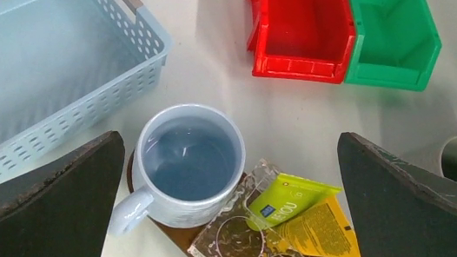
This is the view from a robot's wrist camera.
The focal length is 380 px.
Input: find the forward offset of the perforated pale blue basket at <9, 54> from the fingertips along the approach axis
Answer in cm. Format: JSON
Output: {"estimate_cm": 23.8}
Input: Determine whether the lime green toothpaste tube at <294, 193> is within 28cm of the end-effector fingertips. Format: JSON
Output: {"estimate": true}
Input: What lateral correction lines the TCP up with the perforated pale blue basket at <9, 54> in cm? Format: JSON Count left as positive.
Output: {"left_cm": 26.3}
